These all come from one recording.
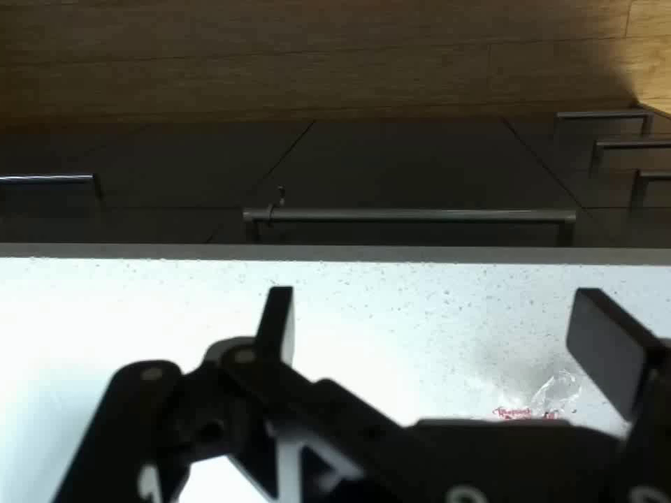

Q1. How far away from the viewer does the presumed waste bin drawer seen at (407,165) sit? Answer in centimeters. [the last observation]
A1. 79.7

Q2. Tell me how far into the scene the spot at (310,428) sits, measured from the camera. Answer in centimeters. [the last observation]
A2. 8.6

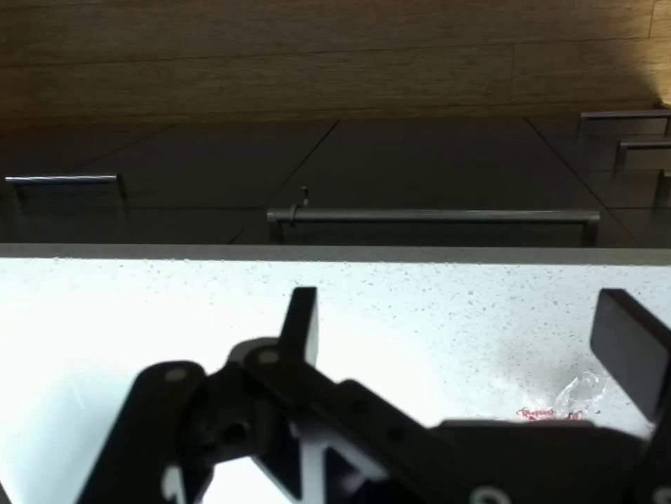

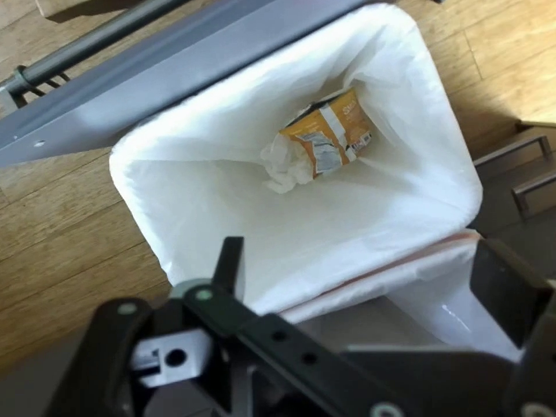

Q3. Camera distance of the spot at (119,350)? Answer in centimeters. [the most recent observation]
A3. 9.2

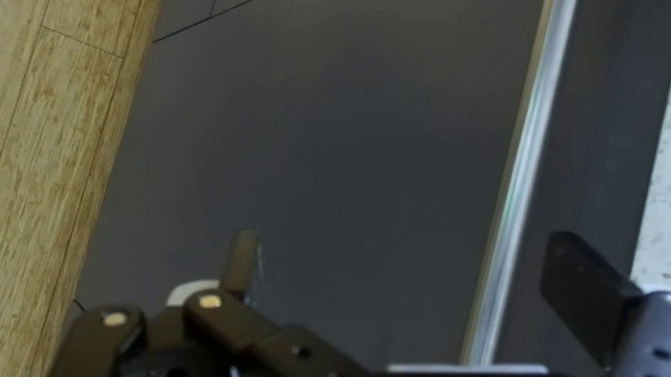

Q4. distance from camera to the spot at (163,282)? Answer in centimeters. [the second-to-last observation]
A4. 124.7

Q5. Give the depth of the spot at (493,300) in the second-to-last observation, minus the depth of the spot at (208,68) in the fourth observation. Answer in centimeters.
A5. -45.8

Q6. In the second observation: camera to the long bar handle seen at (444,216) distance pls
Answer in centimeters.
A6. 51.4

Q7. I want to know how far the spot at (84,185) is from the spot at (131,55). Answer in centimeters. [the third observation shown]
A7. 100.9

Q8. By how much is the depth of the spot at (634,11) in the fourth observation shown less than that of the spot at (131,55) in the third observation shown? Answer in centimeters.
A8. 5.7

